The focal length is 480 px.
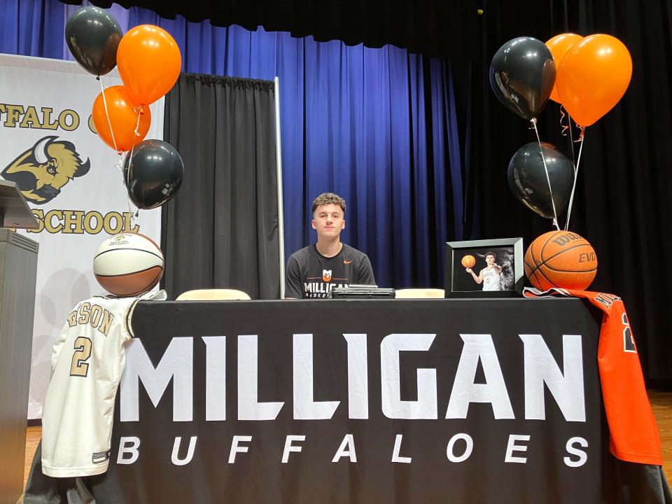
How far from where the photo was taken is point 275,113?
4.34 m

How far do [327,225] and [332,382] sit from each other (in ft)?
3.99

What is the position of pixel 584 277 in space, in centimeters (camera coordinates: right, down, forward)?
(93, 10, 180)

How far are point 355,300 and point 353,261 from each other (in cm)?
119

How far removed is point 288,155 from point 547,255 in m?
3.34

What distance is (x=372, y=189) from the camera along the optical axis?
16.5 feet

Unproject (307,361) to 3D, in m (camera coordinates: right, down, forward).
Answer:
(-0.10, 0.39, 1.71)

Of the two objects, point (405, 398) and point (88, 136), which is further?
point (88, 136)

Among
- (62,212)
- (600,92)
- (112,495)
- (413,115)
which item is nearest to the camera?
(112,495)

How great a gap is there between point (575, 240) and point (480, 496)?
98 centimetres

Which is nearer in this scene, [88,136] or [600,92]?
[600,92]

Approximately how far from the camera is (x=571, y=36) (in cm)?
240

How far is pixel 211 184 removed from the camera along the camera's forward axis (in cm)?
431

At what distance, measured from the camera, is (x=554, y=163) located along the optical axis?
205 cm

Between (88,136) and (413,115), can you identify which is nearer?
(88,136)

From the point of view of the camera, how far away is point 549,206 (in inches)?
82.3

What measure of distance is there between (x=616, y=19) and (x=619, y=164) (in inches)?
48.4

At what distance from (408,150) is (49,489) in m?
4.33

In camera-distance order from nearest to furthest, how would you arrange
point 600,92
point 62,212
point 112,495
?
1. point 112,495
2. point 600,92
3. point 62,212

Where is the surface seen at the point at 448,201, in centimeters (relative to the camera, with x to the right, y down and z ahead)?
(123, -56, 530)

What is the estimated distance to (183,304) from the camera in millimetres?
1737

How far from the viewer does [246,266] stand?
14.0ft

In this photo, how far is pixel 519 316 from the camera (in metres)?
1.72
